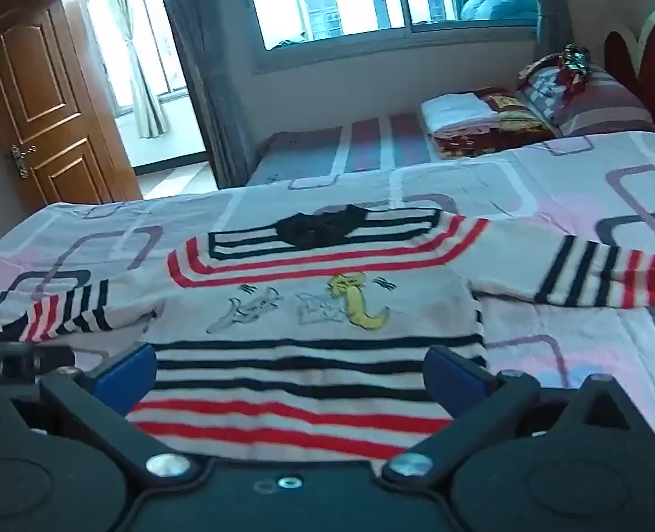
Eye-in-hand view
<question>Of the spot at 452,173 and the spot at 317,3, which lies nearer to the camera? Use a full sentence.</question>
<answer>Between the spot at 452,173 and the spot at 317,3, the one closer to the camera is the spot at 452,173.</answer>
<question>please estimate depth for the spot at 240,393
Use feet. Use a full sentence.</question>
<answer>The range from the camera to the spot at 240,393 is 1.3 feet.</answer>
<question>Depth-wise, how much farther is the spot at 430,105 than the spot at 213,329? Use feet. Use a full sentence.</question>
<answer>From the viewpoint, the spot at 430,105 is farther than the spot at 213,329 by approximately 4.1 feet.</answer>
